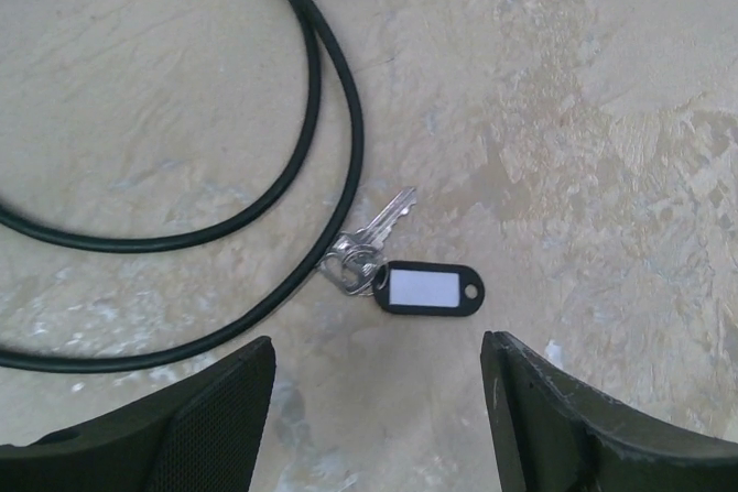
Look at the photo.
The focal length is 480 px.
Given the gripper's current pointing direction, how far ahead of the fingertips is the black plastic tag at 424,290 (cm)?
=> About 4.0 cm, forward only.
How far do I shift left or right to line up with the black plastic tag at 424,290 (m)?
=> Best guess: 0.014 m right.
